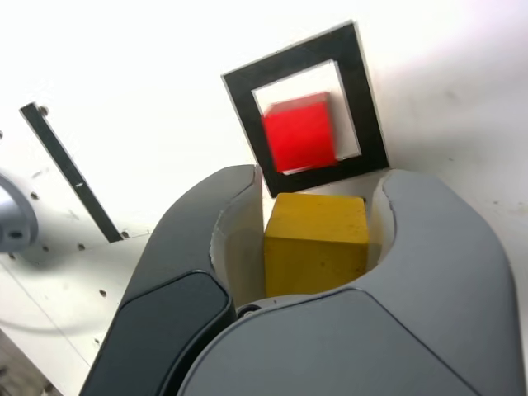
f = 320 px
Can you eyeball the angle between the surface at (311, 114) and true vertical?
86°
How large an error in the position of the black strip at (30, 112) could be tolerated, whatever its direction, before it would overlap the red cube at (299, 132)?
200 mm
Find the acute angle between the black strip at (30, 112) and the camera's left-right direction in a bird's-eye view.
67°
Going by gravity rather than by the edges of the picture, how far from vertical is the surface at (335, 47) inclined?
90°
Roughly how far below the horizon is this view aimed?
60°
